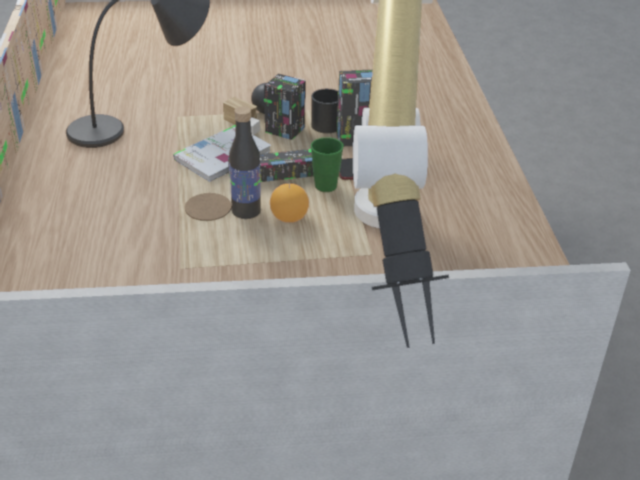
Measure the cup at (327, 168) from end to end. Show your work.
Physical size ≈ 11.4 cm
Edges: (327, 137), (327, 192)
Size in the image = 192 - 137 = 55 px
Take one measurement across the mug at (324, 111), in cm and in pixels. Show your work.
Physical size ≈ 6.0 cm
Edges: (311, 111), (337, 111)
Size in the image = 337 - 311 = 26 px
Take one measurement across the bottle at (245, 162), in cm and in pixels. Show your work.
Physical size ≈ 5.8 cm
Edges: (229, 163), (259, 162)
Size in the image = √((259 - 229)² + (163 - 162)²) = 30 px
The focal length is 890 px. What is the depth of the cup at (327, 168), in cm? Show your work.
Distance from the camera = focal length · physical size / size in the image = 890 · 11.4 / 55 = 184.5 cm
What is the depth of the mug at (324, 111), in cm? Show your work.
Distance from the camera = focal length · physical size / size in the image = 890 · 6.0 / 26 = 205.4 cm
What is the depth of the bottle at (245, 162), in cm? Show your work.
Distance from the camera = focal length · physical size / size in the image = 890 · 5.8 / 30 = 172.1 cm
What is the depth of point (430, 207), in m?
1.831
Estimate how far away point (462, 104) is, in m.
2.179
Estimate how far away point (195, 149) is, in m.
1.960
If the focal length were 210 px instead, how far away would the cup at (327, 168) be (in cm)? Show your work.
Distance from the camera = focal length · physical size / size in the image = 210 · 11.4 / 55 = 43.5 cm
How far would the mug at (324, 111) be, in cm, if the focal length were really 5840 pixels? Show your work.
Distance from the camera = focal length · physical size / size in the image = 5840 · 6.0 / 26 = 1347.7 cm
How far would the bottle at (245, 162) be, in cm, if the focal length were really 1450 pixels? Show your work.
Distance from the camera = focal length · physical size / size in the image = 1450 · 5.8 / 30 = 280.3 cm
